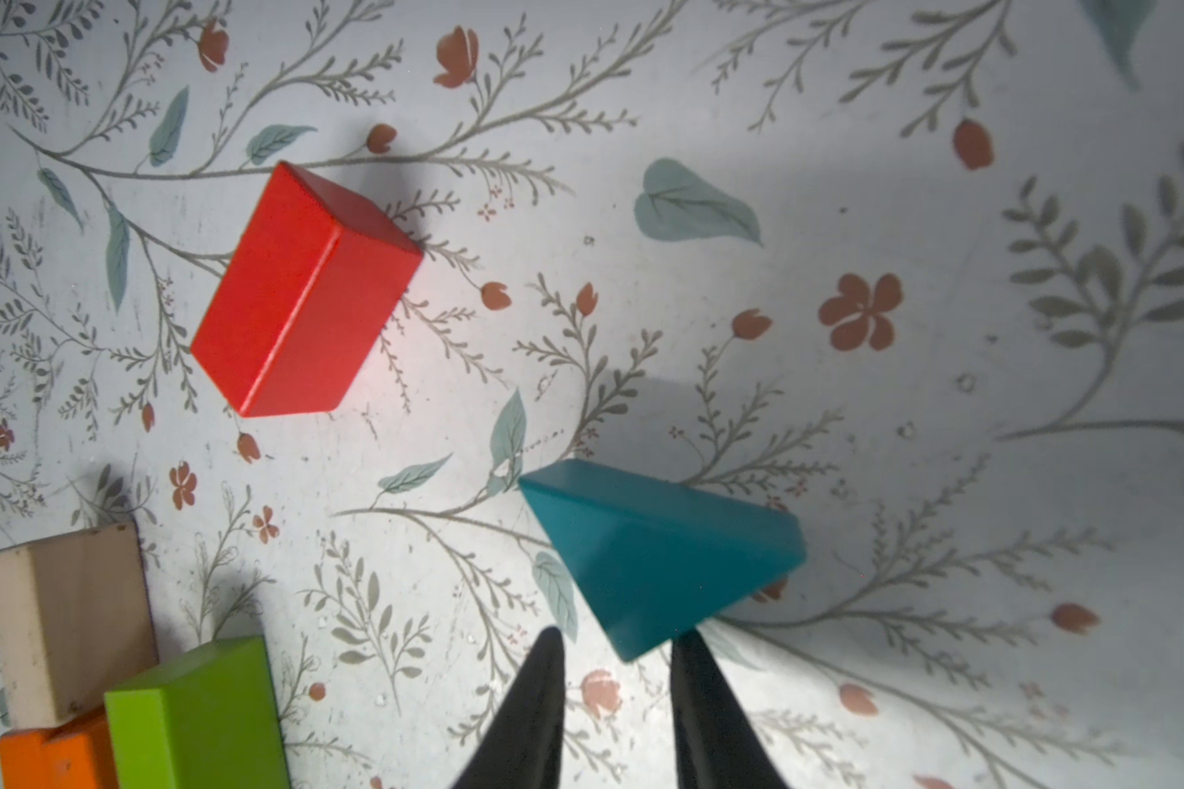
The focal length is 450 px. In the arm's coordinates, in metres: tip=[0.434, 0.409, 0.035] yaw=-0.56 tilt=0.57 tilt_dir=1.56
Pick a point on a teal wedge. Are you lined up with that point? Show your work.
Teal wedge: pixel (660, 558)
Going straight down, the gripper lands at: (625, 655)
Offset right in the picture ~ 0.010 m
Offset up in the picture ~ 0.022 m
Picture right, in the arm's axes = (cos(yaw), sin(yaw)) = (cos(-0.56), sin(-0.56)) = (0.847, -0.531)
Picture up, in the arm's axes = (-sin(yaw), cos(yaw)) = (0.531, 0.847)
Move = offset right * picture right + offset up * picture up = 0.010 * (0.847, -0.531) + 0.022 * (0.531, 0.847) = (0.020, 0.013) m
Goal = tip + move = (0.434, 0.409) + (0.020, 0.013) = (0.454, 0.422) m
Length of the move = sqrt(0.020**2 + 0.013**2) = 0.024 m
Lined up (within 0.02 m)? 0.024 >= 0.02, so no
